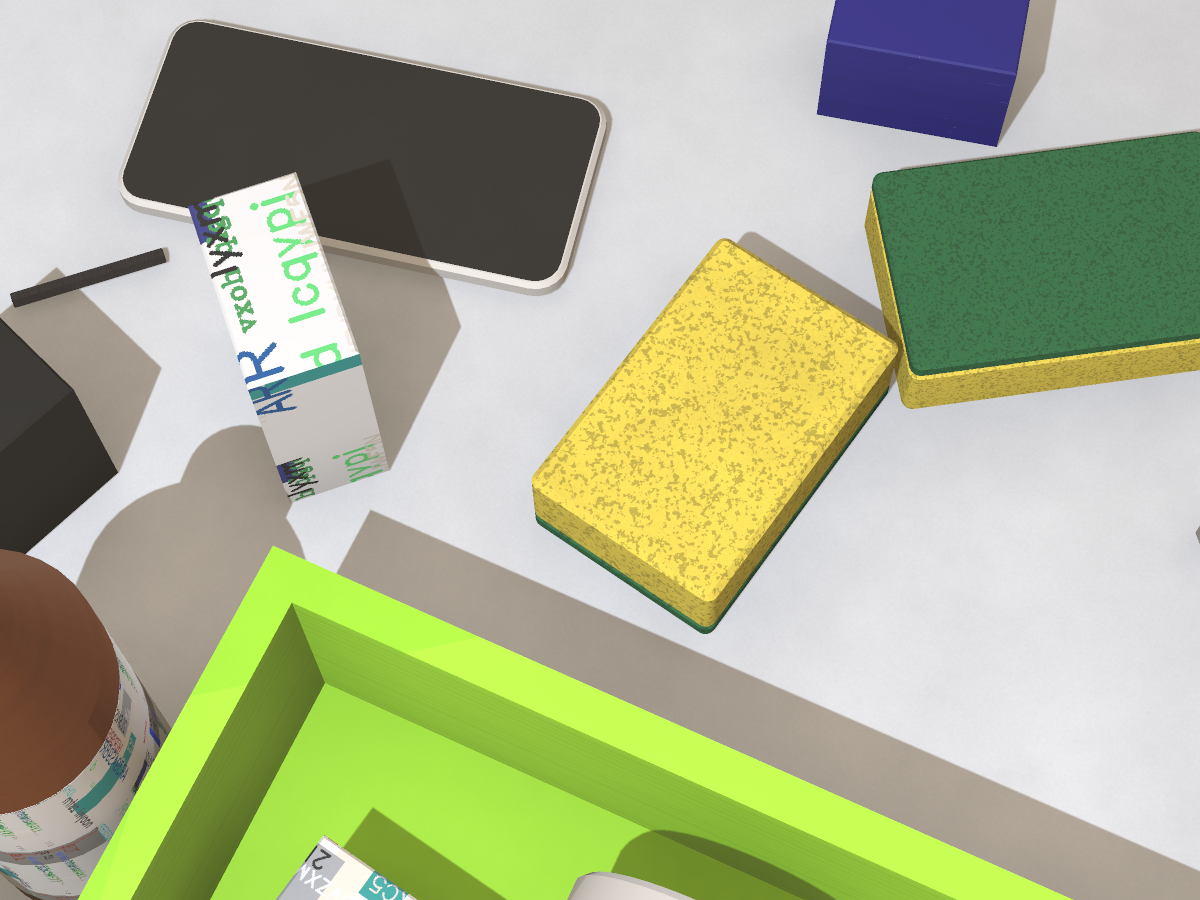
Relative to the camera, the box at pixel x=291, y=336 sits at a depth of 64.0 centimeters.
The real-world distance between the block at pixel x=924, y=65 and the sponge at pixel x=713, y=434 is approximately 13.8 centimeters.
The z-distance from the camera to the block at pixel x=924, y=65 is 72.3 centimeters.
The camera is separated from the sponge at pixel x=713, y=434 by 68.4 centimeters.
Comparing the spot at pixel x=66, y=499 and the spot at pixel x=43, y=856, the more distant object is the spot at pixel x=66, y=499.
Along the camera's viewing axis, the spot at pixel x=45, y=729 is 53.9 centimeters out.
